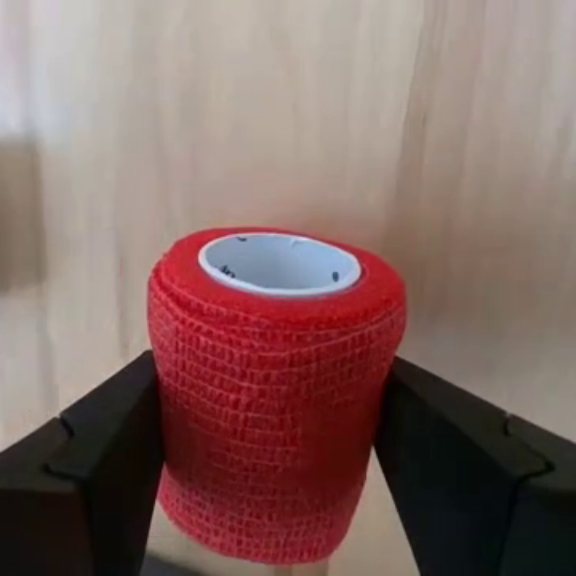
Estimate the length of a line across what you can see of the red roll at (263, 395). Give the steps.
Actual span ≈ 4.0 cm
Edge pixels: (157, 371), (377, 421)
Span in the image = √((377 − 157)² + (421 − 371)²) = 226 px
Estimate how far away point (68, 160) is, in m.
0.14
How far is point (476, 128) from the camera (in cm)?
10.3
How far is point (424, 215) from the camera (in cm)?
11.2
